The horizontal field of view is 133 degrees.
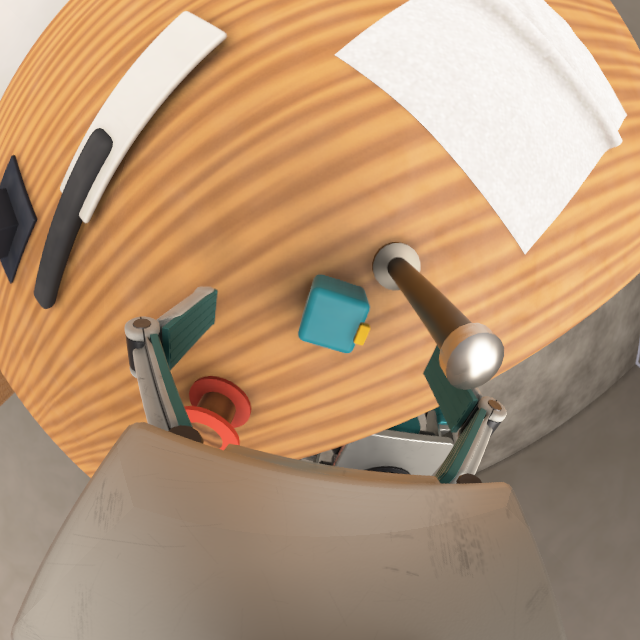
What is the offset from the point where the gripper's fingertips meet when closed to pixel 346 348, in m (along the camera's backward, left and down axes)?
(-0.011, -0.014, 0.010)

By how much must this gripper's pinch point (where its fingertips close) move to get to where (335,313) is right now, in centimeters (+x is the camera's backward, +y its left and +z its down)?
(-0.1, -0.6, -1.3)

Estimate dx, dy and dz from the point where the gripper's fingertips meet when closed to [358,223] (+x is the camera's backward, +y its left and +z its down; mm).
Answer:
(-15, -23, -77)

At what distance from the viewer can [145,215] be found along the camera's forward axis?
0.187 metres

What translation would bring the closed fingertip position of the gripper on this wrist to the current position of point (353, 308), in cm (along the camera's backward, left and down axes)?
(0.1, -1.7, -1.6)

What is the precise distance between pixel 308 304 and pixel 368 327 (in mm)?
41

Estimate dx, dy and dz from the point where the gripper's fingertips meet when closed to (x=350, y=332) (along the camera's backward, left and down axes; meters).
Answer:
(-0.006, -0.016, -0.001)

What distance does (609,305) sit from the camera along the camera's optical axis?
3.195 feet

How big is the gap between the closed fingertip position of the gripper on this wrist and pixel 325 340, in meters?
0.011

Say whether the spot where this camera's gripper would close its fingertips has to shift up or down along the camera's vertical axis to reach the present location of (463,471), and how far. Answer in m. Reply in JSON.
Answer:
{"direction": "down", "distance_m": 0.043}

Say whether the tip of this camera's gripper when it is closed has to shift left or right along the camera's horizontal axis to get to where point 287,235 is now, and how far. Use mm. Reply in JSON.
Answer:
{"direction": "left", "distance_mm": 28}

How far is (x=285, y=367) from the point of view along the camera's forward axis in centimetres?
24.1

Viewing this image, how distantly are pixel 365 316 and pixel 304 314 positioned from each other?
39 millimetres

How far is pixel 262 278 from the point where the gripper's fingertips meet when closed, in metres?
0.072

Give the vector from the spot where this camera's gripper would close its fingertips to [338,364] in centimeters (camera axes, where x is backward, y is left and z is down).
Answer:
(-6.4, -1.2, 3.0)

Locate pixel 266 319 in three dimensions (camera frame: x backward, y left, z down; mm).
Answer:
(-222, 44, 0)

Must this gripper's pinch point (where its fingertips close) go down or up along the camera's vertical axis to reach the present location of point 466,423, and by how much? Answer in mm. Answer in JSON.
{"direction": "down", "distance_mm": 46}

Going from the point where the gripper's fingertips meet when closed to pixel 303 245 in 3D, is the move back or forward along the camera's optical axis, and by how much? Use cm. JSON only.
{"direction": "forward", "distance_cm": 2.4}

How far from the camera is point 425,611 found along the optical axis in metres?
0.024

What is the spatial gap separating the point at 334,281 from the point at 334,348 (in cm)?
4.7
